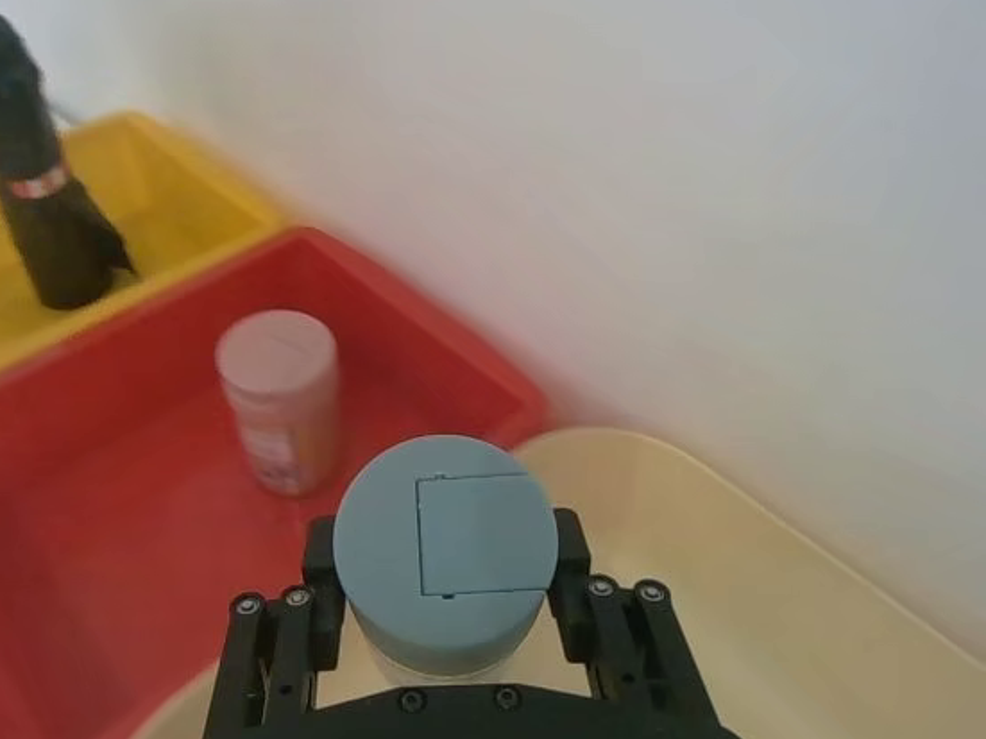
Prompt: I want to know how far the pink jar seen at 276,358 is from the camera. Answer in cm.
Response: Roughly 28.0 cm.

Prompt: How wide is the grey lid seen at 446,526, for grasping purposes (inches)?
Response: Roughly 1.9 in.

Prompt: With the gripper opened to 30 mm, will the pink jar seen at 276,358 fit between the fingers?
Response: Nope.

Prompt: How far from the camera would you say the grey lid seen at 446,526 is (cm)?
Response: Roughly 15.2 cm.

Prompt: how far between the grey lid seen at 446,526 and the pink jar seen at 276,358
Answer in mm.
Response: Roughly 148 mm.

